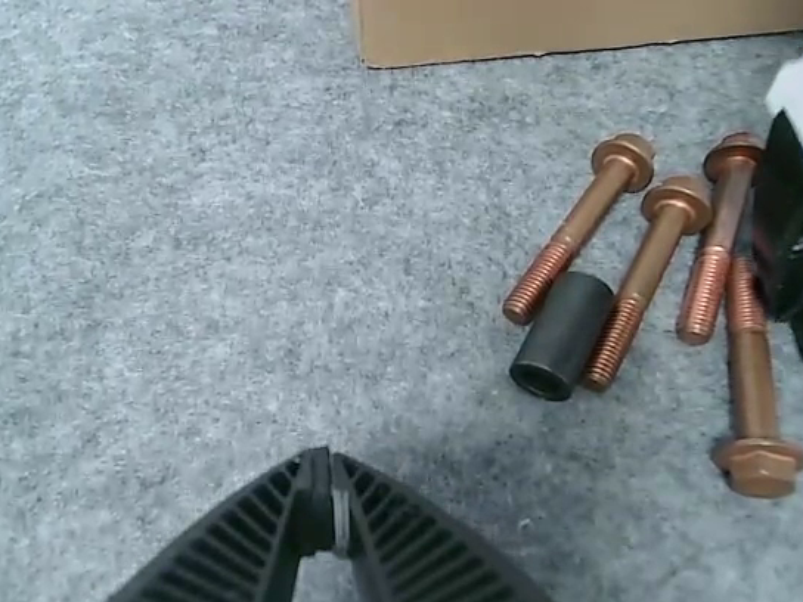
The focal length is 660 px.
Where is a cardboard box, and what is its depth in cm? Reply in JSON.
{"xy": [405, 33], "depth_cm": 23.8}
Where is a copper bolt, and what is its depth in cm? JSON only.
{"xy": [732, 161], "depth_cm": 21.2}
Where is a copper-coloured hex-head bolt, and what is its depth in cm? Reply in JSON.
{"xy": [620, 158], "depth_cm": 21.2}
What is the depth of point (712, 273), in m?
0.197
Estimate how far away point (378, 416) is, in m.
0.187
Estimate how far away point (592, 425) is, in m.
0.185
